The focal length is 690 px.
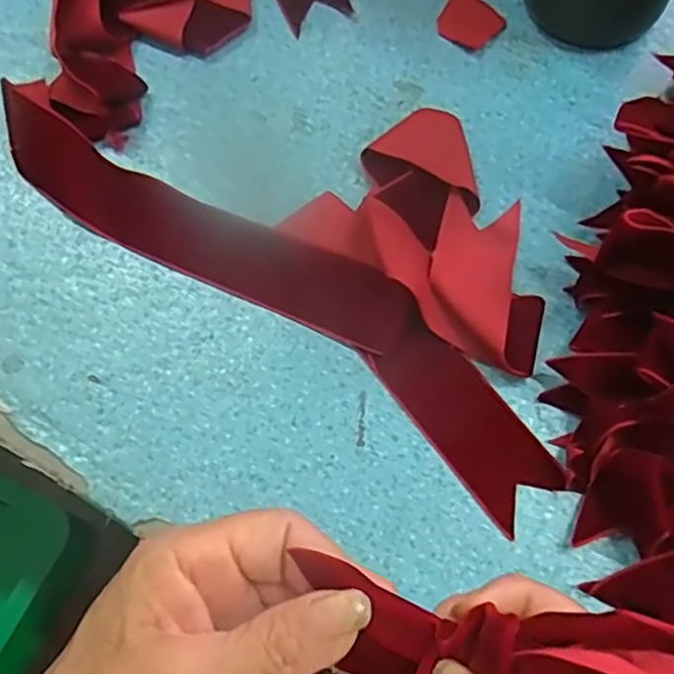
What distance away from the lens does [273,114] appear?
37.7 centimetres

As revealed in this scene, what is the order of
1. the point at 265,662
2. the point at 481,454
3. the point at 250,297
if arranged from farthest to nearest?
1. the point at 250,297
2. the point at 481,454
3. the point at 265,662

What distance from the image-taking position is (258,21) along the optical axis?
401mm

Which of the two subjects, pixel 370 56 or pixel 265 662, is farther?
pixel 370 56

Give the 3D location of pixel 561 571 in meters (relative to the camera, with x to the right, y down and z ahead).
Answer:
(0.093, 0.097, 0.277)

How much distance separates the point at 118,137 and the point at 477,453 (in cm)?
24.7

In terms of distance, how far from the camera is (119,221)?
350 mm

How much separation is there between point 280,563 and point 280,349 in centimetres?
12.6

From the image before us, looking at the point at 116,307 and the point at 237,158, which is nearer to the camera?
the point at 116,307

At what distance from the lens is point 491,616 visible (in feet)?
0.65

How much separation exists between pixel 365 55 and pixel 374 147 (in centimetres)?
7.2

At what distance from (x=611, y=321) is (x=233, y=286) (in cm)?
17.6

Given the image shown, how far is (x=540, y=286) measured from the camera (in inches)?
12.92

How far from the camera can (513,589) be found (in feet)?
0.70

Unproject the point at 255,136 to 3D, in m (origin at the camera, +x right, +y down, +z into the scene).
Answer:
(-0.043, -0.107, 0.373)

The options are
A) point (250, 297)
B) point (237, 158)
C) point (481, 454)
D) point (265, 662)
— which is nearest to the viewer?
point (265, 662)

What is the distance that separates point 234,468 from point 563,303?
0.17m

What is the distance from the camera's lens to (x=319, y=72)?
1.262ft

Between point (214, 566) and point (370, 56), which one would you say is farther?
point (370, 56)

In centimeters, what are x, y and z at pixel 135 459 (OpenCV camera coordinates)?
(-8.9, 5.4, 30.4)

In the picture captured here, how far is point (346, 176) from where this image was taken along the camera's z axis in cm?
35.9

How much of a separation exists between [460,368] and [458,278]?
43 millimetres

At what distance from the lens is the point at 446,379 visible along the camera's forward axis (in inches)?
12.32
